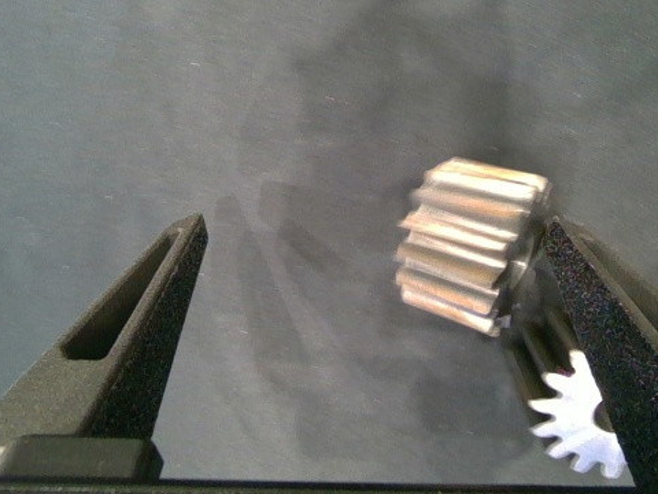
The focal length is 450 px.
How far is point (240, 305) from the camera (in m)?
0.165
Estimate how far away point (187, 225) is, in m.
0.114
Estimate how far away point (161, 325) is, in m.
0.091
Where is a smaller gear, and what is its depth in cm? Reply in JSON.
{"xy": [469, 247], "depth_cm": 12.3}
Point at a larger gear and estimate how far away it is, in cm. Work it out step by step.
Position in the image: (577, 428)
Endpoints: (535, 435), (597, 412)
Size in the image = sqrt((597 - 535)**2 + (435 - 412)**2) = 66 px
Real size ~ 1.9 cm
Distance from the camera = focal length * real size / size in the image = 450 * 1.9 / 66 = 13.0 cm
